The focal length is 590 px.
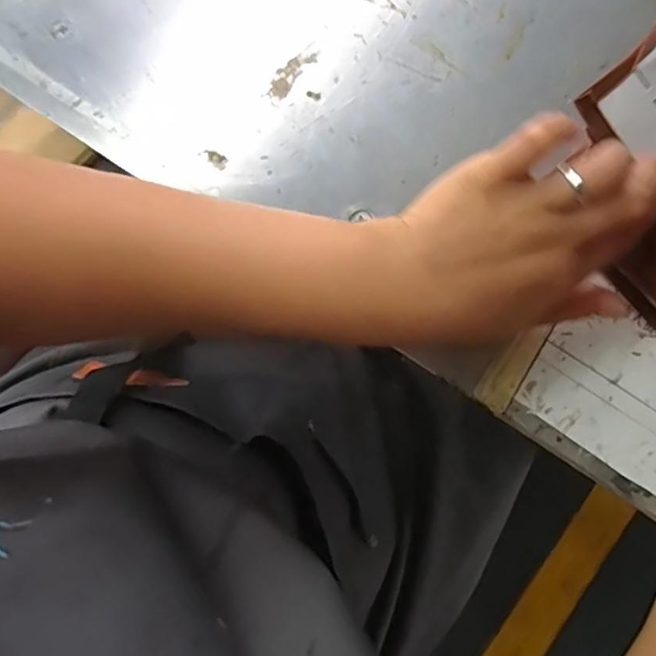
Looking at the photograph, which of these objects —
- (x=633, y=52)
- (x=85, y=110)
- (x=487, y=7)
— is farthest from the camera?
(x=85, y=110)

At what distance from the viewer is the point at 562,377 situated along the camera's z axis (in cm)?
27.0

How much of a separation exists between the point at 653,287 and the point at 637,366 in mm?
39

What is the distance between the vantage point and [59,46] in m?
0.347

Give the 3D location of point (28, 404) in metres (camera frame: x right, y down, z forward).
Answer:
(-0.167, 0.040, 0.408)

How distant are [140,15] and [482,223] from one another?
24.0cm

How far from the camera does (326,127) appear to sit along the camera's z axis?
308 mm

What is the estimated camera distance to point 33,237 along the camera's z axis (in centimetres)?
24.6

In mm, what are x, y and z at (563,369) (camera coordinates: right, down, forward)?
(115, 19, 270)

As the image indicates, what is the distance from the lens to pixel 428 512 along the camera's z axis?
454mm

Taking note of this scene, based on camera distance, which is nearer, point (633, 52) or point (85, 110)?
point (633, 52)

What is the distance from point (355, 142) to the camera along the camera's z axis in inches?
12.07

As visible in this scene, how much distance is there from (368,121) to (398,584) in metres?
0.313

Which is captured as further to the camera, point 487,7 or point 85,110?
point 85,110

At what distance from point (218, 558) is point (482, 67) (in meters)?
0.273

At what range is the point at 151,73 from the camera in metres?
0.332

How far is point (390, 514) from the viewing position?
1.464 feet

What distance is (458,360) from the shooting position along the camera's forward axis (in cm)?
28.1

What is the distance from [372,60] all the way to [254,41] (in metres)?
0.064

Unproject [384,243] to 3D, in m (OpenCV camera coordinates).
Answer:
(0.025, -0.035, 0.232)

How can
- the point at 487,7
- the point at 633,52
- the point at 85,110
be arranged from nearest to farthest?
the point at 633,52 → the point at 487,7 → the point at 85,110

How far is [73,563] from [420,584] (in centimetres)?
28.3
